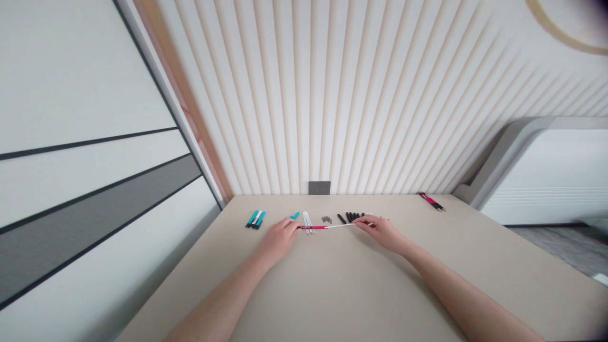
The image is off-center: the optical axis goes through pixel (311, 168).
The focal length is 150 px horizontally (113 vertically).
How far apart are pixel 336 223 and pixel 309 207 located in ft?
0.40

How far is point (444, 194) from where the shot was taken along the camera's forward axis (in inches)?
27.19

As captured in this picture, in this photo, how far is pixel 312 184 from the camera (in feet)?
1.99

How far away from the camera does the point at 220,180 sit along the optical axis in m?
0.58

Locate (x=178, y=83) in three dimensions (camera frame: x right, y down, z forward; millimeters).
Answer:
(-335, -284, 378)

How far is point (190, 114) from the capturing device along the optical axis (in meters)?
0.42

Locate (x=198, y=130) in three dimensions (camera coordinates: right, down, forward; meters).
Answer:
(-0.344, -0.153, 0.456)

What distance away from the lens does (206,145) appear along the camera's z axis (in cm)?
49.2

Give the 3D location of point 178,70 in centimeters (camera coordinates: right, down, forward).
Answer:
(-32.0, -31.2, 35.9)

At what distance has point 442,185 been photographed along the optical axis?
65.9 cm

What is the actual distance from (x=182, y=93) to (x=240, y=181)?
0.39 metres

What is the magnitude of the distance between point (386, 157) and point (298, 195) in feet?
1.32

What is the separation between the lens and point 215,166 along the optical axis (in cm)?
54.6

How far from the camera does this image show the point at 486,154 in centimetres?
56.1

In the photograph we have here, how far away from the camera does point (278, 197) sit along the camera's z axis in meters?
0.62
